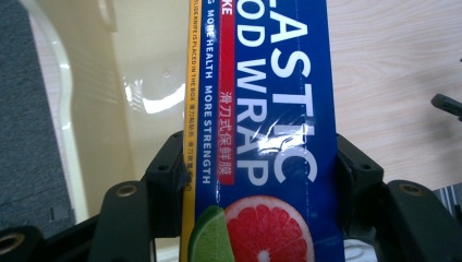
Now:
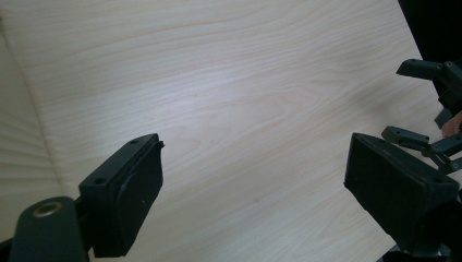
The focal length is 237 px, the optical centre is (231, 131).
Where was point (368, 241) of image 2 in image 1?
hidden
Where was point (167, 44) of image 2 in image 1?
hidden
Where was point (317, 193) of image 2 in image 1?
[364, 143]
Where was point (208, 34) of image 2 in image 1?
hidden
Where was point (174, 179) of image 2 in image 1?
hidden
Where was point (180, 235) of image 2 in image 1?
hidden
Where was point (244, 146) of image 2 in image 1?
hidden
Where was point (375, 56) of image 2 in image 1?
[443, 49]
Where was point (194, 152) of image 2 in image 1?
hidden
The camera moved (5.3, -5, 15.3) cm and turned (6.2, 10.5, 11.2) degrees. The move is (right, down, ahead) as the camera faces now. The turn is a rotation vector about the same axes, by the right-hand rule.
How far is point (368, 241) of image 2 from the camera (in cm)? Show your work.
Match in image 1: hidden, so can't triangulate
Estimated depth ≈ 31.6 cm
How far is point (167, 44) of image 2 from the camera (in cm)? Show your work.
Match in image 1: hidden, so can't triangulate
Estimated depth ≈ 26.7 cm
